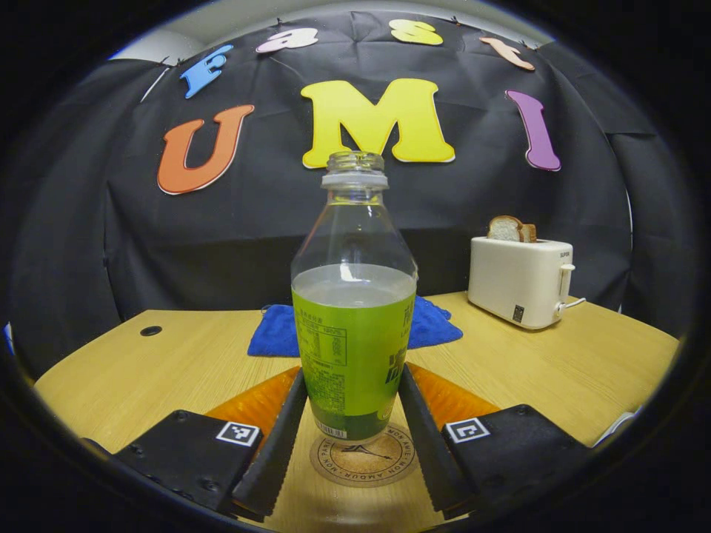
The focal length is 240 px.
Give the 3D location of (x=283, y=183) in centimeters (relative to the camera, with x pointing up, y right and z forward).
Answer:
(19.0, -14.3, 43.1)

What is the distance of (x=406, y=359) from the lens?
27.2 cm

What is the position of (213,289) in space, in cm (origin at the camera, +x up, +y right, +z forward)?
(-5.7, -32.4, 47.0)

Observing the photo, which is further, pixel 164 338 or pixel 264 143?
pixel 264 143

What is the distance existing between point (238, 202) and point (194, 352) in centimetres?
34.0

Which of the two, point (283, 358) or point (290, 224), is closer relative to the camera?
point (283, 358)

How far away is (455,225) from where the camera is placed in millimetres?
449

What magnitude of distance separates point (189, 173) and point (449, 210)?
0.60m

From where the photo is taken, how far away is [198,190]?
42.6cm

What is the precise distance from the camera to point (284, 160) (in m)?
0.42

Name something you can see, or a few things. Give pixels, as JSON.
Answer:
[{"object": "round coaster", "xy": [364, 459]}, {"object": "water bottle", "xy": [353, 326]}]

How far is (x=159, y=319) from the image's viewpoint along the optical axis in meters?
0.41

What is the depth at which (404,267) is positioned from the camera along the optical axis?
99 millimetres

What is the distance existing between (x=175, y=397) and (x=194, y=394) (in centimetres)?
2.7

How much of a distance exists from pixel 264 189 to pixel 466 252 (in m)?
0.45

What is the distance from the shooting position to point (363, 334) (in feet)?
0.29

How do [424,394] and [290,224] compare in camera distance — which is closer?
[424,394]

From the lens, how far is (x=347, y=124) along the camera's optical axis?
40.2 centimetres
